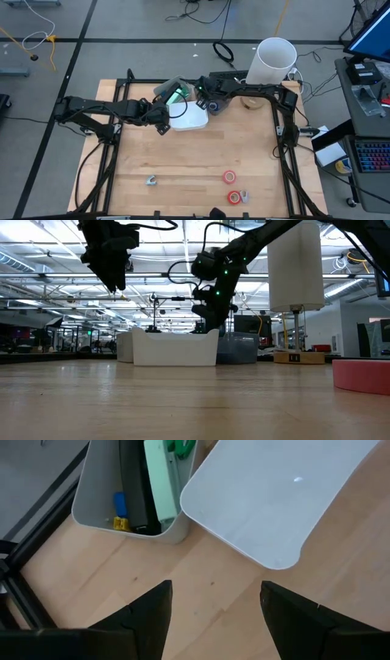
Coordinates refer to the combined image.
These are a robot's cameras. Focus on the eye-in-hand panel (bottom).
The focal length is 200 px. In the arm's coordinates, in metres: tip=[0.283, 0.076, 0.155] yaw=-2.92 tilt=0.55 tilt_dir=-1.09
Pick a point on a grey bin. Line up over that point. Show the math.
Grey bin: pixel (131, 507)
Going straight down, the gripper lands at: (223, 588)
Error right in the image ≈ -0.120 m
Error up in the image ≈ 0.107 m
Image right, in the arm's axes = (cos(yaw), sin(yaw)) = (cos(-2.92), sin(-2.92)) = (-0.976, -0.220)
Image up, in the arm's axes = (-sin(yaw), cos(yaw)) = (0.220, -0.976)
Move = error right × image right + error up × image up = -0.120 × (-0.976, -0.220) + 0.107 × (0.220, -0.976) = (0.141, -0.078) m
New position = tip + move = (0.283, 0.076) + (0.141, -0.078) = (0.424, -0.002) m
Distance to move = √(0.141² + (-0.078)²) = 0.161 m
Lined up to begin with (within 0.02 m)? 0.161 ≥ 0.02, so no
